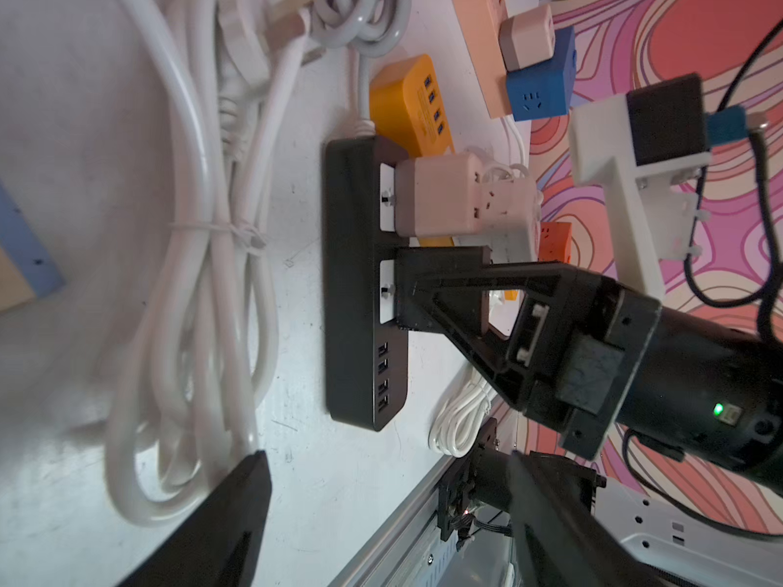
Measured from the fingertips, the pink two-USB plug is 5.4 inches away.
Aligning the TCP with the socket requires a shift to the left.
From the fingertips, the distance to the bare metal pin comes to 4.4 inches.
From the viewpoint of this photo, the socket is 7.5 inches away.
